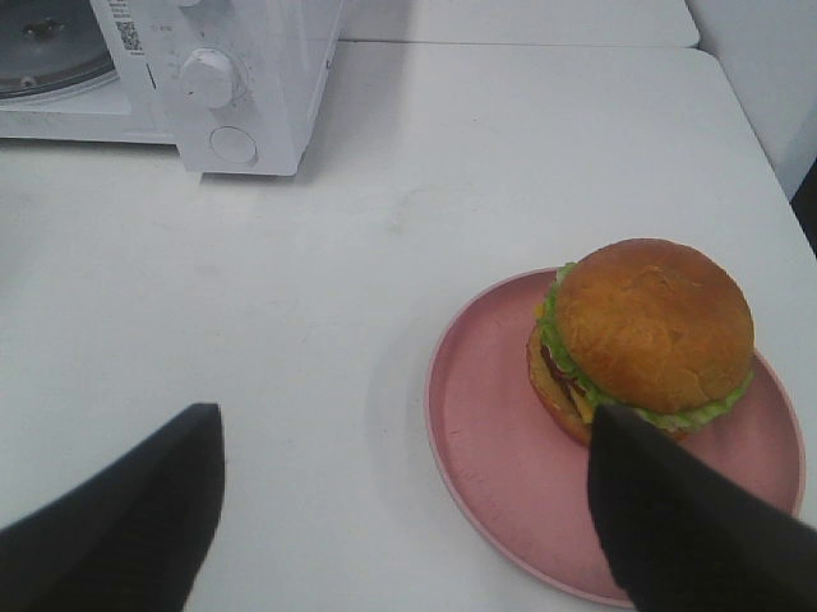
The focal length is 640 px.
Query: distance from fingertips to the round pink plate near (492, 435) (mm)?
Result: 264 mm away.
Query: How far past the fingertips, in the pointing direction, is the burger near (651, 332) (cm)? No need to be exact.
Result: Close to 17 cm.
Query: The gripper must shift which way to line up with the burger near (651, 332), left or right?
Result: The answer is right.
